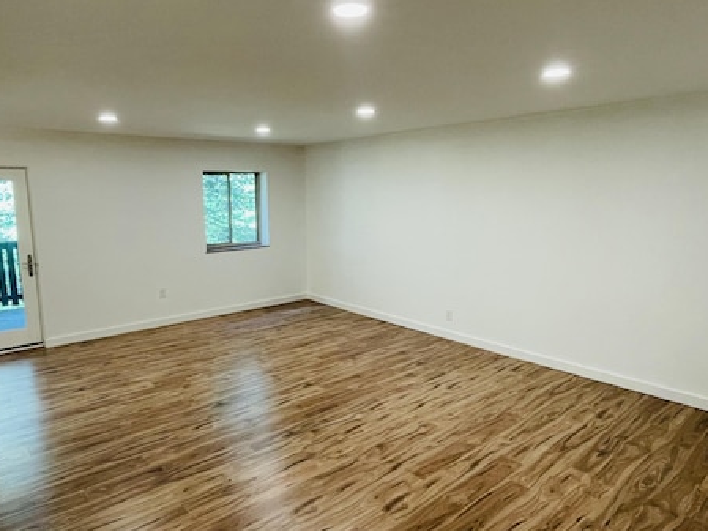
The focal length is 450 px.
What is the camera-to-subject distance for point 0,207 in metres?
4.57

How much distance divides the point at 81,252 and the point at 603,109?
5523 millimetres

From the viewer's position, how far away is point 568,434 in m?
3.28

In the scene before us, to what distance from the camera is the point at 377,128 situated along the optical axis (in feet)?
16.8

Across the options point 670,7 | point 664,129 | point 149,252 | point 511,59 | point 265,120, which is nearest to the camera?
point 670,7

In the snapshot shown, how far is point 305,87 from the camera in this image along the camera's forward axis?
9.69 feet

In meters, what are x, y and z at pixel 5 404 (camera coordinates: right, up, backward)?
(-2.88, -1.14, -3.61)

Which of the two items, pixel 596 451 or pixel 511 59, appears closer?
pixel 511 59

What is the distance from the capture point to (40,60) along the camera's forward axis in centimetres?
225

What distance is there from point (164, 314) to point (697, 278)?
222 inches

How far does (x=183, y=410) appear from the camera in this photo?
356 centimetres

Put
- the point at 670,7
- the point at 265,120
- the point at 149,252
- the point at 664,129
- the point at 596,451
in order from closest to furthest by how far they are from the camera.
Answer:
the point at 670,7 → the point at 596,451 → the point at 664,129 → the point at 265,120 → the point at 149,252

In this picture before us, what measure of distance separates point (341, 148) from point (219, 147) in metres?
1.68

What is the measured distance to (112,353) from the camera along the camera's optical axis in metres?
4.81

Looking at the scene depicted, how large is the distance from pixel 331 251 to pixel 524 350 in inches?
124

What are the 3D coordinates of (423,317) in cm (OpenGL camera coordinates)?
(84, -64, -563)

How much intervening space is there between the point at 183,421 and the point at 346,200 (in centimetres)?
389

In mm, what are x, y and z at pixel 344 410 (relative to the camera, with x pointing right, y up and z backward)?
(-83, -1150, -3601)

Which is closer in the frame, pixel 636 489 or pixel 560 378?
pixel 636 489

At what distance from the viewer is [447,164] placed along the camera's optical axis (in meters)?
5.12

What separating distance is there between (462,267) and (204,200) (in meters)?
3.51

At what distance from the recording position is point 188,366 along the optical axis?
448 centimetres

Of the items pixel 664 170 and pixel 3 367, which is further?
pixel 3 367
